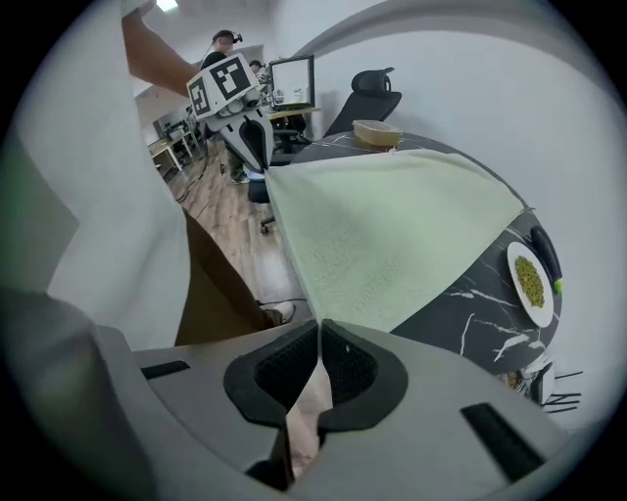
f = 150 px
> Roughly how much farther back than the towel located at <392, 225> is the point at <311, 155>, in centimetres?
Estimated 16.8 cm.
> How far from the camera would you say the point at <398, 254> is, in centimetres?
Maybe 14.9 cm.
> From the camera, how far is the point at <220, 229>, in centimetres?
Maybe 124.0 cm.
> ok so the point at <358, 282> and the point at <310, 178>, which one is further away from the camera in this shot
The point at <310, 178> sits farther back.
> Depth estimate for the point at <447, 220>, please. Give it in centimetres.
The point at <447, 220> sits about 17.3 cm away.
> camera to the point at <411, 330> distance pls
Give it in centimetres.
It's 11.2 cm away.
